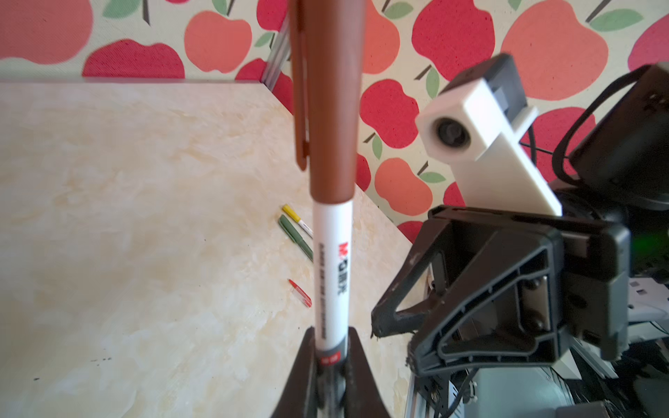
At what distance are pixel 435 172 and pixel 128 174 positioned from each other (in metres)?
0.66

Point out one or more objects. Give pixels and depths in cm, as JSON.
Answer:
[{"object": "yellow-capped pen", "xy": [296, 218], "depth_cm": 46.0}]

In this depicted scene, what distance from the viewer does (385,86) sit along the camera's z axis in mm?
632

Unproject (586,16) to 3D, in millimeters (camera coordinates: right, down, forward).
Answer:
(481, -328, 437)

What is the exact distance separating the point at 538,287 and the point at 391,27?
0.65m

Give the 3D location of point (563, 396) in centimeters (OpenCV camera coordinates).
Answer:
(67.8, 52.1, 67.7)

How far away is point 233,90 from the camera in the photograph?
1.979 feet

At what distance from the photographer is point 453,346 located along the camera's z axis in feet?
0.37

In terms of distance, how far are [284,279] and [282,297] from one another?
29 millimetres

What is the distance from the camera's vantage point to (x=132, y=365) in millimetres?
230

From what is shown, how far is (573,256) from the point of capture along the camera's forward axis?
114 mm

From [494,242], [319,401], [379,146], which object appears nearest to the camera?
[319,401]

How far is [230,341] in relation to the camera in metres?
0.29

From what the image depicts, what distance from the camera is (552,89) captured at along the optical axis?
49.1cm

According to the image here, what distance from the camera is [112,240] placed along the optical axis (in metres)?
0.28

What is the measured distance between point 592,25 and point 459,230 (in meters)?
0.60

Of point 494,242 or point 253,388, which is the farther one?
point 253,388

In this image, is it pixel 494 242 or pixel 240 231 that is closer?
pixel 494 242
